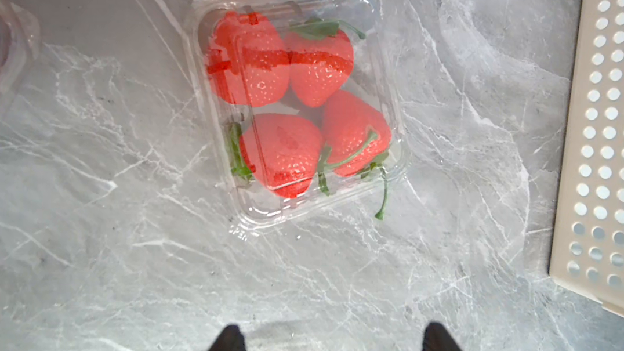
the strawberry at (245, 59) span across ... 37 mm
